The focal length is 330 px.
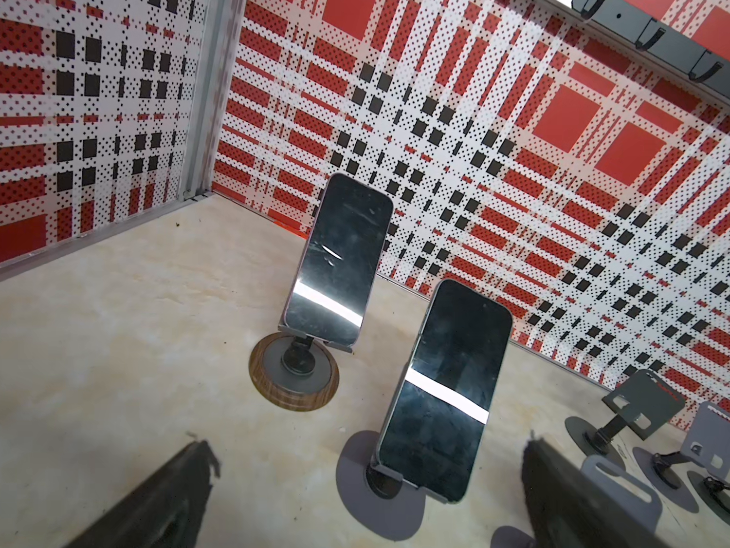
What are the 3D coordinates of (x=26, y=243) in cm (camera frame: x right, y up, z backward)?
(-38.1, 3.2, -37.0)

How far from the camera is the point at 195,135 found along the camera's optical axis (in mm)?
556

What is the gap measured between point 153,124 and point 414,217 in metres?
0.434

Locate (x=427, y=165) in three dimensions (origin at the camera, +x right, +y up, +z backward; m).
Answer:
(0.108, 0.176, -0.569)

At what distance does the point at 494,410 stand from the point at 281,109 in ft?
1.789

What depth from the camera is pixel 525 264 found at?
0.620m

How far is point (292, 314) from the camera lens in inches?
11.46

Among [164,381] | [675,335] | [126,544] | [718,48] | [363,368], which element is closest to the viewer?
[126,544]

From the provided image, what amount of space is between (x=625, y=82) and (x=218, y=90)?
24.40 inches

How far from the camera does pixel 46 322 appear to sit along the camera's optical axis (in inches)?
10.85

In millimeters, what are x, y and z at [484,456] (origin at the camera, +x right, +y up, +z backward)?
(133, -188, -363)

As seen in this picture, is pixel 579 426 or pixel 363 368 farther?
pixel 579 426

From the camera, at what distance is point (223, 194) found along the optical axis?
24.96 inches

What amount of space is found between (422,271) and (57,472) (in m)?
0.561

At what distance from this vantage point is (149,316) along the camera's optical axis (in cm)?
32.3

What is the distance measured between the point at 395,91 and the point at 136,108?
36.9cm

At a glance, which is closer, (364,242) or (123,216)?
(364,242)

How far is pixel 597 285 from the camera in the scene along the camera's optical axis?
61.3cm

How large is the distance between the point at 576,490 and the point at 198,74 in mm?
632

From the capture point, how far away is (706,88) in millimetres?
425

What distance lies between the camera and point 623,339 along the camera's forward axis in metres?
0.648

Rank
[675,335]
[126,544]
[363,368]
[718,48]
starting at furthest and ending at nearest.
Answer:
[675,335] > [718,48] > [363,368] > [126,544]
